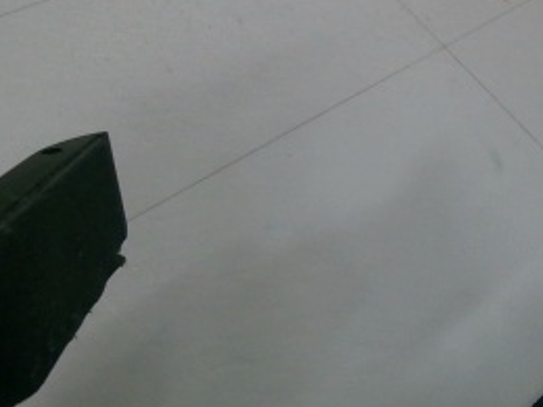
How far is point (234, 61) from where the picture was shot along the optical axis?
16.1 cm

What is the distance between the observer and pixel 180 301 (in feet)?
0.42

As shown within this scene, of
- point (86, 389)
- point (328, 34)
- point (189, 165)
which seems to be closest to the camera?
point (86, 389)

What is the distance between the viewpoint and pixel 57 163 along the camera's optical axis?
74 mm

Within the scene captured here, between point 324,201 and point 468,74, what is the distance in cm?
7.8

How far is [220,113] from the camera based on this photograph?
15.2cm

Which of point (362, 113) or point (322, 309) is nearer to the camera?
point (322, 309)

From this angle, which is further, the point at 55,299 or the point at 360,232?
the point at 360,232

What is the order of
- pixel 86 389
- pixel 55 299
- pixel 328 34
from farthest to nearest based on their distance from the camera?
pixel 328 34
pixel 86 389
pixel 55 299

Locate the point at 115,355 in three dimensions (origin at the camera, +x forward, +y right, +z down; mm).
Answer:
(121, -39, 39)

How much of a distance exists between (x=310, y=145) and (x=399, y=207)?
0.116 ft

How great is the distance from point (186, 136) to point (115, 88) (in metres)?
0.03

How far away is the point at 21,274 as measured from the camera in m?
0.07

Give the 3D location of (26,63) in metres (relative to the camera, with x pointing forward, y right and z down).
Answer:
(0.158, -0.080, -0.046)

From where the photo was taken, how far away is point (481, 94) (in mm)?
159

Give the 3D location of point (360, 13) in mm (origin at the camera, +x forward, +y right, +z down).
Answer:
(172, 35, -74)

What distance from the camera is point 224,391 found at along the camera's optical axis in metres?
0.12

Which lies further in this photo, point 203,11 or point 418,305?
point 203,11

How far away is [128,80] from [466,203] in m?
0.12

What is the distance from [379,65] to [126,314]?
4.62 inches

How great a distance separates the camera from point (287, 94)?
15.6cm

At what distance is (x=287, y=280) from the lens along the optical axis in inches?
5.12

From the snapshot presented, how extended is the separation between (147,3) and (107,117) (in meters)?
0.05
